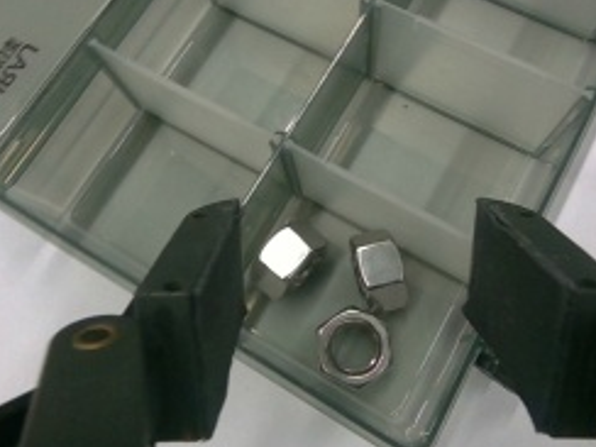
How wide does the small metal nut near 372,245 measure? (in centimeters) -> 1.3 cm.
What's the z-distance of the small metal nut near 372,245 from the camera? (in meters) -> 0.156 m.
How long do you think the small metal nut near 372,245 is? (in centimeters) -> 2.3 cm.
